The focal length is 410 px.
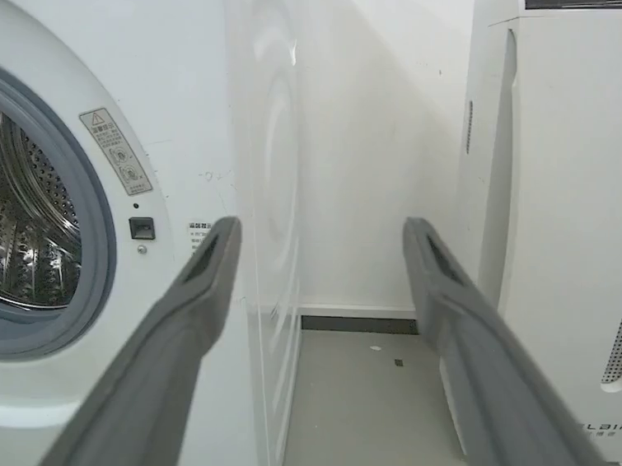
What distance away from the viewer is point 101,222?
0.387 m

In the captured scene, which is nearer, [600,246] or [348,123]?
[600,246]

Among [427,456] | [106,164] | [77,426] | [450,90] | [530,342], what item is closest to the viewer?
[77,426]

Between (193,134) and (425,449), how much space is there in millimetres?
666

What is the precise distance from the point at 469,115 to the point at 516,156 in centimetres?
15.5

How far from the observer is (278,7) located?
0.524m

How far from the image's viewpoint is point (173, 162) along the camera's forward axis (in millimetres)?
337

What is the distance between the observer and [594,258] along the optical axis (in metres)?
0.498

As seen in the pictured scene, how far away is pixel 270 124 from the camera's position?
1.617 feet

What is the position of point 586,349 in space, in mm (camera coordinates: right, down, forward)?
(375, 159, 554)

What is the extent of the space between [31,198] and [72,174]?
0.424 metres

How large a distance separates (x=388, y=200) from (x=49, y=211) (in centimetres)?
65.2

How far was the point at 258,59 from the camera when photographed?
0.401 m

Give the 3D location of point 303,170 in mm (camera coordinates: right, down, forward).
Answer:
(-16, -136, 874)

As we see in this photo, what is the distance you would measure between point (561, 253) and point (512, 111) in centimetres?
18.6

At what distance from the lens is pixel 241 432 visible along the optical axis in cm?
45.3

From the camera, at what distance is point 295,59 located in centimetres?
78.7

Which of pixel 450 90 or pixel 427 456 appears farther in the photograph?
pixel 450 90

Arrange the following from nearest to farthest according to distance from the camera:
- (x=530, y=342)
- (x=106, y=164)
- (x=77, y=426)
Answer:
1. (x=77, y=426)
2. (x=106, y=164)
3. (x=530, y=342)

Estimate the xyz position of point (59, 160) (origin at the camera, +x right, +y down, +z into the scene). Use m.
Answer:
(-0.227, -0.066, 0.363)

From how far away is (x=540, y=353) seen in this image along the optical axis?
564 millimetres

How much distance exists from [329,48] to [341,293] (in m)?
0.547

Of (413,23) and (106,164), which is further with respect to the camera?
(413,23)
